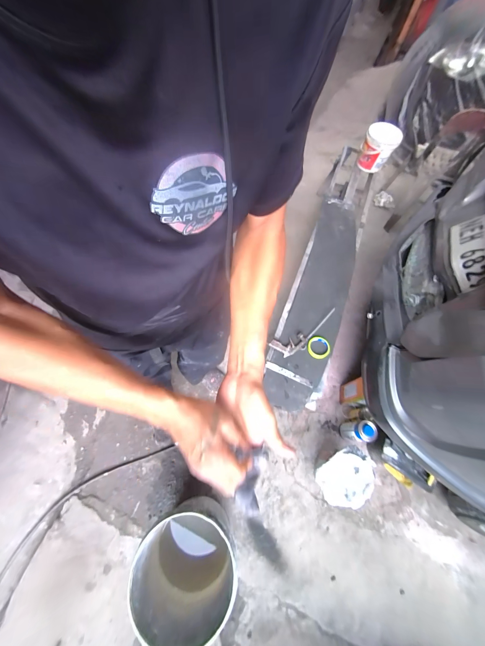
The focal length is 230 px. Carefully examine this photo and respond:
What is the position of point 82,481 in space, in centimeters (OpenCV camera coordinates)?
(-72.1, 71.3, 105.2)

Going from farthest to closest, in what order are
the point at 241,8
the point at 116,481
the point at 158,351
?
the point at 116,481
the point at 158,351
the point at 241,8

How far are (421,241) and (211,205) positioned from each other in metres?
1.297

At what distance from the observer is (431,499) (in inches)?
41.60

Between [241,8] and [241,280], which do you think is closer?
[241,8]

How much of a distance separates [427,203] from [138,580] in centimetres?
194.8

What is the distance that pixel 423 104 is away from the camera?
170.0 centimetres

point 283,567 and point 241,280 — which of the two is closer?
point 241,280

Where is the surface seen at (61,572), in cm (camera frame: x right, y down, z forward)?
(-68.7, 94.8, 88.8)

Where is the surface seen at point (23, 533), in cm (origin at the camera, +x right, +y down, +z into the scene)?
(-90.1, 86.8, 96.3)

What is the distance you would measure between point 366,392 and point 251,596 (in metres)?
0.898

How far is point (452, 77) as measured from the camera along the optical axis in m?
1.572

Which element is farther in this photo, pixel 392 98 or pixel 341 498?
pixel 392 98

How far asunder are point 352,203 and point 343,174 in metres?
0.617

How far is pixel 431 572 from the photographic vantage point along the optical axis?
3.137 feet

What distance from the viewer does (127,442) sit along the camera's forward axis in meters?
1.128

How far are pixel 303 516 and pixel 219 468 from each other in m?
1.025

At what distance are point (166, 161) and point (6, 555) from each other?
1558 millimetres

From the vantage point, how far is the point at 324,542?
0.982 metres

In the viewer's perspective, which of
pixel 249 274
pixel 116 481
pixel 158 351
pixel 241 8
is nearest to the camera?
pixel 241 8

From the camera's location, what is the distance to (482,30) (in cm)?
144.1

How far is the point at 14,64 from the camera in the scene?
11.5 centimetres

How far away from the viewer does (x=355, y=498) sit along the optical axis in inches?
35.30
